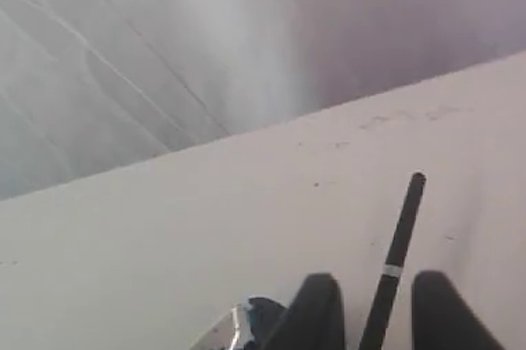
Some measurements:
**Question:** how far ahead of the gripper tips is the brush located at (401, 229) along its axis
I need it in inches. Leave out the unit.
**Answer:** 8.7

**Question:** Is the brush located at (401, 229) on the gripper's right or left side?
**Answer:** right

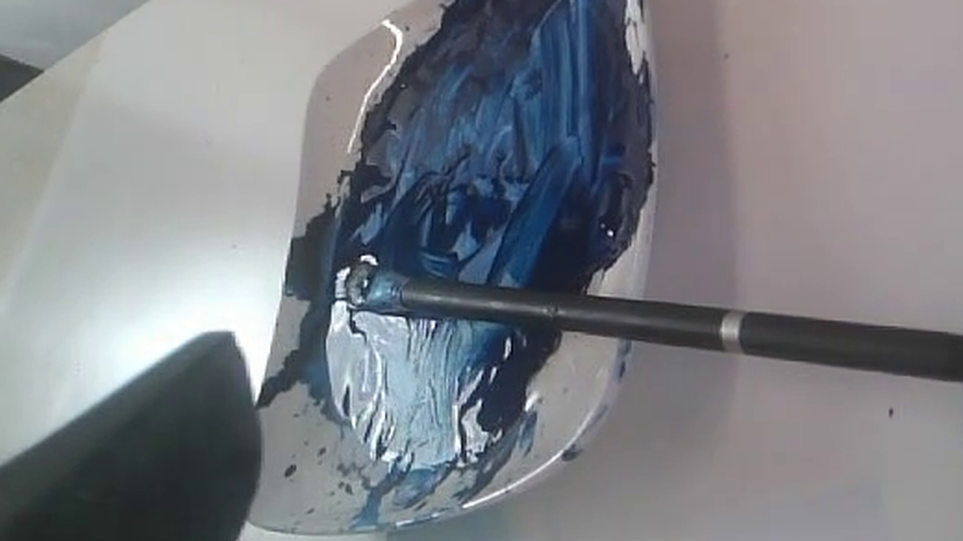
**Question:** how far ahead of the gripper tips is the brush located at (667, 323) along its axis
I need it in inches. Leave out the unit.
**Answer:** 3.4

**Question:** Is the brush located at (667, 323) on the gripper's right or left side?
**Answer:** right

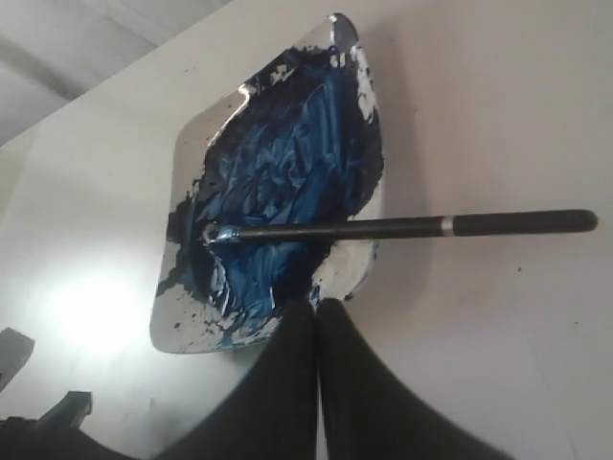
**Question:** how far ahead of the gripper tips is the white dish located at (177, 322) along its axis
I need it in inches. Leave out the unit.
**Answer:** 8.7

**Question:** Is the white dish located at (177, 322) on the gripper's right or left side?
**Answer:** left

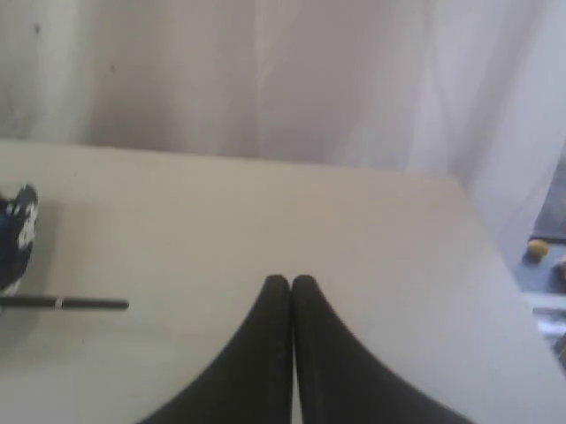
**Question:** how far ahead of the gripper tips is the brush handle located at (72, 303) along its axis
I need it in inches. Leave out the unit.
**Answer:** 9.3

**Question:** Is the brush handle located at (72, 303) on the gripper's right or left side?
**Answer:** left

